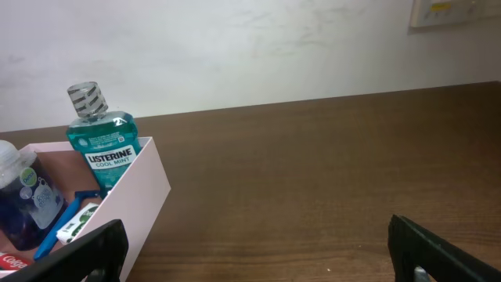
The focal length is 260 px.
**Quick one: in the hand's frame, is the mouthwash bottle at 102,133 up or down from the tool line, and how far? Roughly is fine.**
5 centimeters down.

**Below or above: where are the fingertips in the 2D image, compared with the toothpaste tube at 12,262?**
Above.

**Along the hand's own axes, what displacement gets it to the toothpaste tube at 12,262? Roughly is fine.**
25 centimeters to the left, 16 centimeters down and 12 centimeters forward.

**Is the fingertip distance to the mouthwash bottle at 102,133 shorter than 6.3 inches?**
No.

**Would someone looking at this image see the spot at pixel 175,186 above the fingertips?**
Yes.

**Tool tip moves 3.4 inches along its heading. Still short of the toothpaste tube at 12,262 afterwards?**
Yes.

